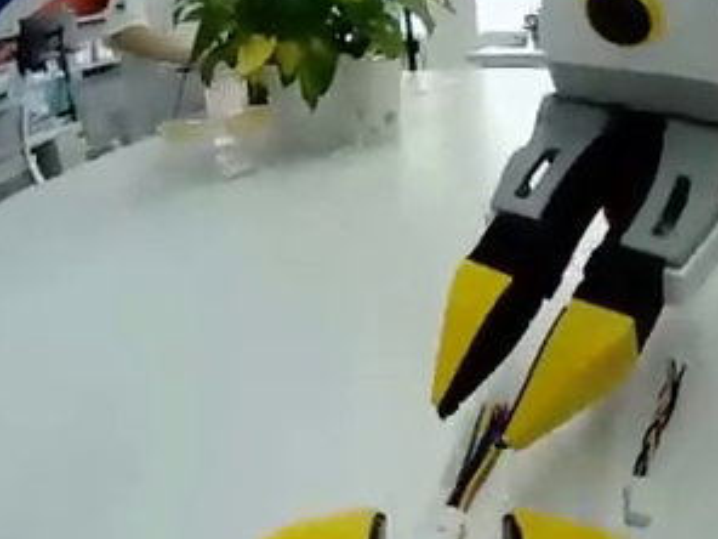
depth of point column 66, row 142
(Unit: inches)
roughly 102.7in
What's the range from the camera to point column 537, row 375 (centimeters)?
roughly 13.7cm
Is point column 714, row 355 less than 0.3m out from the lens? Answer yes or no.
yes
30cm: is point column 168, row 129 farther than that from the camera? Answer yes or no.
yes
